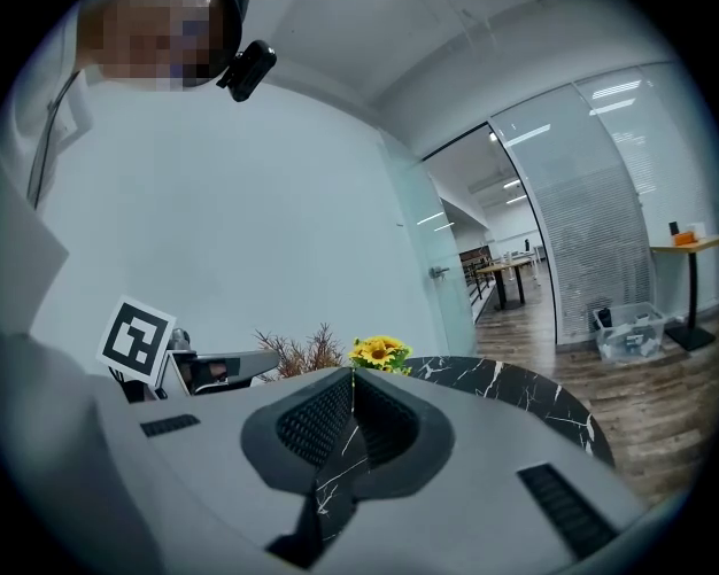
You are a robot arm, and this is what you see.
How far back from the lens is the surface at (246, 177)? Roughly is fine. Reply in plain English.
The camera sees the surface at (246, 177) at a depth of 58 centimetres.
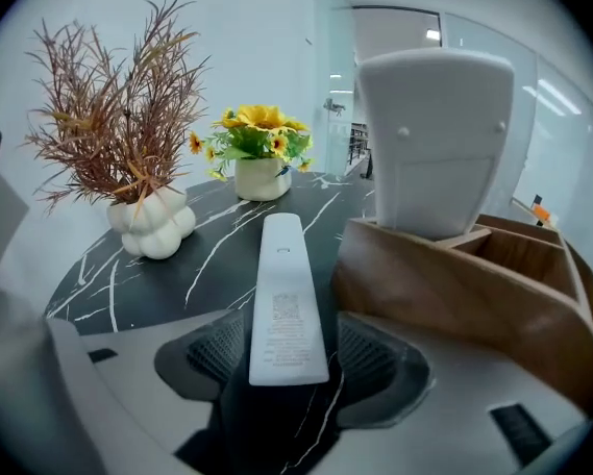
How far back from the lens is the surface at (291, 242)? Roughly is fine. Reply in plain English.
The camera sees the surface at (291, 242) at a depth of 16 centimetres.
